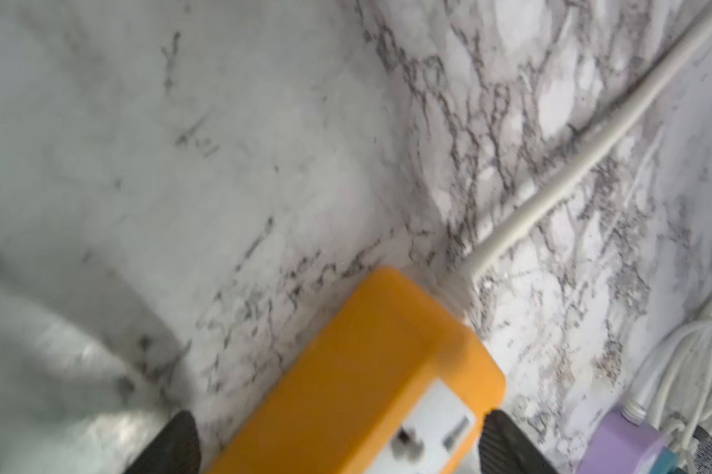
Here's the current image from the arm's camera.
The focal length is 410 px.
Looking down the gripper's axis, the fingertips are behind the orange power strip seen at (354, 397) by 0.9cm.
